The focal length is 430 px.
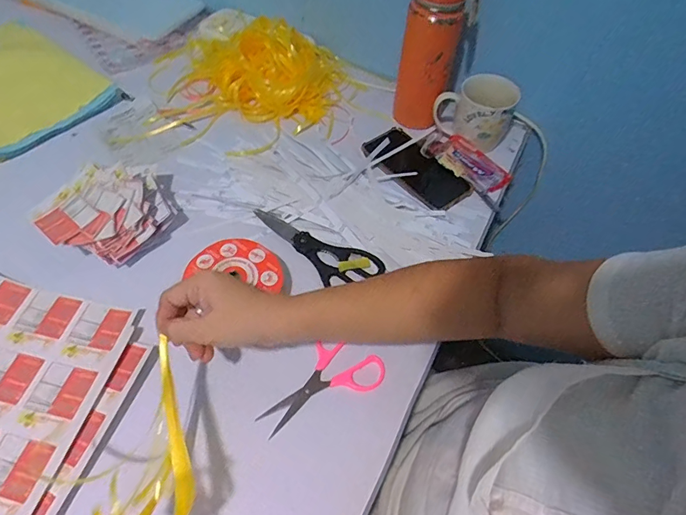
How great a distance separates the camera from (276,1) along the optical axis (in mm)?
821

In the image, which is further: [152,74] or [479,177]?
[152,74]

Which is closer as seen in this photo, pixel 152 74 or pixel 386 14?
pixel 386 14

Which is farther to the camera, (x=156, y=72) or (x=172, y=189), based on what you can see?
(x=156, y=72)

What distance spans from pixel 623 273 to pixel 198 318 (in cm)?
32.8

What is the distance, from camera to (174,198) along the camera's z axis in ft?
1.991

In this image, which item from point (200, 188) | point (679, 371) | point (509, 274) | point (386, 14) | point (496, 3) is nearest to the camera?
point (679, 371)

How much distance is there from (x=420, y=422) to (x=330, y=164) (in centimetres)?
37.3

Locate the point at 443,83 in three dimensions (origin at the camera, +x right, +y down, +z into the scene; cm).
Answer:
(15.2, -26.2, 65.4)

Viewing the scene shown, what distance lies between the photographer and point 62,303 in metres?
0.508

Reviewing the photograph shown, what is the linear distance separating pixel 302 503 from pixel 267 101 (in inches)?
22.15

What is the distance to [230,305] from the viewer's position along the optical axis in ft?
1.257

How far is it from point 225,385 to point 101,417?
0.398ft

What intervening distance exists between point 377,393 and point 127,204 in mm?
362

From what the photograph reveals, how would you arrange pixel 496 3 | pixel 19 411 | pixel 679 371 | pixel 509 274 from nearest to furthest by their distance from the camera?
pixel 679 371 < pixel 509 274 < pixel 19 411 < pixel 496 3

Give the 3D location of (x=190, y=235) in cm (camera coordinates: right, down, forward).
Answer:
(-20.3, -2.9, 57.9)

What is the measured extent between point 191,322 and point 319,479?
197 millimetres

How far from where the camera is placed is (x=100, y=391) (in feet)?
1.468

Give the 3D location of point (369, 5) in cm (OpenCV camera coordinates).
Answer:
(4.3, -40.4, 69.6)

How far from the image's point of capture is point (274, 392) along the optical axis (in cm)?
46.6

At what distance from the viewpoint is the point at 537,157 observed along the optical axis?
29.48 inches

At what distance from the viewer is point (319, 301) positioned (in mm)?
395

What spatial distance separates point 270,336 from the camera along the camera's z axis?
0.389 metres
